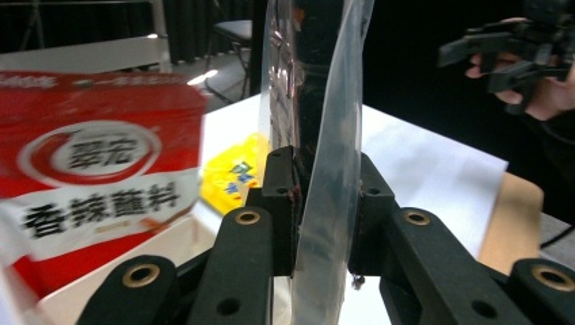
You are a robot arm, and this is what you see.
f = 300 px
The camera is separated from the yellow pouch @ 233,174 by 422 millimetres.
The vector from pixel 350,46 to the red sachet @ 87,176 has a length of 238 millimetres.
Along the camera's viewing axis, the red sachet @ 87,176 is 227 millimetres out.
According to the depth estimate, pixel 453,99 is 838 millimetres from the camera.
